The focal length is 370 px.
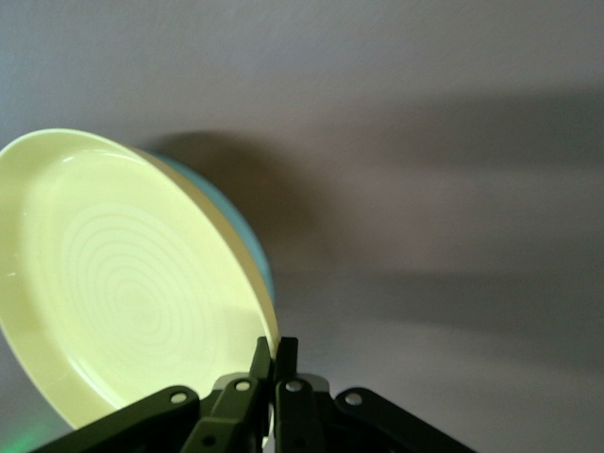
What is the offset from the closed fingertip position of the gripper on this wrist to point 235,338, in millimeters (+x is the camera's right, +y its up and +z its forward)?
(-22, 7, 10)

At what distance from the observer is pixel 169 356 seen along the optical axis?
0.658 ft

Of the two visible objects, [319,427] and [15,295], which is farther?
[15,295]

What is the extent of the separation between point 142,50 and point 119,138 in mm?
55

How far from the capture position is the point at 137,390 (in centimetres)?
21.9

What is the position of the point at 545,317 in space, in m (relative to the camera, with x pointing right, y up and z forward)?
(0.128, -0.048, 0.193)

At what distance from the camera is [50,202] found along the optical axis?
18.9 cm

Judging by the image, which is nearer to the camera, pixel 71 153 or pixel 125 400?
pixel 71 153

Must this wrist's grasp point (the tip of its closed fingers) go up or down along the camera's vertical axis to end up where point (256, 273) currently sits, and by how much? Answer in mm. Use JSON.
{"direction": "up", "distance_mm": 42}

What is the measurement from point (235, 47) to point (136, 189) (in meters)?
0.084

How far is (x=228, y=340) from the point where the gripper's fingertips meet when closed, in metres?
0.029

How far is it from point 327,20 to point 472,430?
0.262m

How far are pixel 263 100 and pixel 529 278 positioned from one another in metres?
0.164

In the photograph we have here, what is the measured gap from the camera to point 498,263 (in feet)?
0.615

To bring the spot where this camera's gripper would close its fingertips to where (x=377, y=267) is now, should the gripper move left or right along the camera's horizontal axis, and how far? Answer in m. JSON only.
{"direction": "right", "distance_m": 0.052}

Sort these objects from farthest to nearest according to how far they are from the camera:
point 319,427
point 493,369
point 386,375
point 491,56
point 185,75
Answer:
point 386,375
point 493,369
point 185,75
point 491,56
point 319,427

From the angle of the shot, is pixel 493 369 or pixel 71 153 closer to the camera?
pixel 71 153

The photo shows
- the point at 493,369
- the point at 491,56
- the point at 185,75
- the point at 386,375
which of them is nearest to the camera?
the point at 491,56

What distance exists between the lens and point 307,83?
0.577 feet

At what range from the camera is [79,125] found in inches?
8.78

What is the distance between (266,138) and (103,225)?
9.4 centimetres

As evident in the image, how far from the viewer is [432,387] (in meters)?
0.234

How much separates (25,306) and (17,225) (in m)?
0.052

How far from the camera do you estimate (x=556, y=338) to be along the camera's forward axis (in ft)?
0.644

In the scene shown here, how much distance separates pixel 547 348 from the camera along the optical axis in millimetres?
201

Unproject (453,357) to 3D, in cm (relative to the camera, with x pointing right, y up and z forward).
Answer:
(9.0, -7.8, 22.0)

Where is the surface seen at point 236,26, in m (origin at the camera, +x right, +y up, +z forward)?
(-0.033, 0.096, 0.174)
